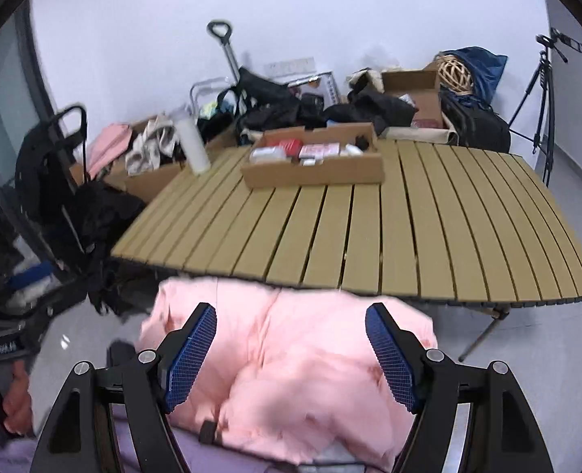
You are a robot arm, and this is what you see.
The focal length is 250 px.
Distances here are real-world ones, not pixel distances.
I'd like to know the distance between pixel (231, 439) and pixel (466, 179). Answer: 63.5 cm.
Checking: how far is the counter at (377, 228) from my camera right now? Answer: 41.5 cm.
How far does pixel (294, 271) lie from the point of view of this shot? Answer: 38.4 cm.
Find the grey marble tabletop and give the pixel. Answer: I can't spot any grey marble tabletop.
